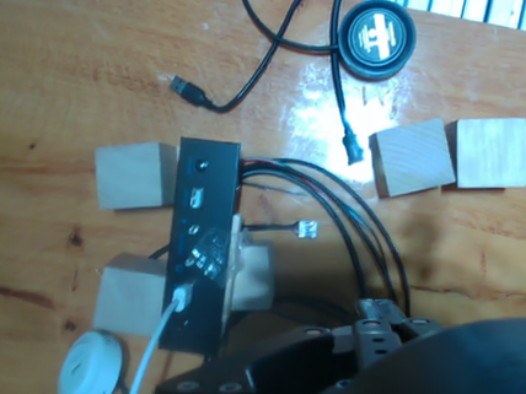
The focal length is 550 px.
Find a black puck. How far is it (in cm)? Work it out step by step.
Pixel: (377, 25)
Endpoints: (377, 0), (377, 79)
Size in pixels = 79 - 0 = 79 px
Actual size ≈ 6.0 cm
Depth = focal length · actual size / size in pixels = 550 · 6.0 / 79 = 41.8 cm
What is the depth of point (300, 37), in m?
0.456
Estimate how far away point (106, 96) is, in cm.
46.5
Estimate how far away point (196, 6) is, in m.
0.461
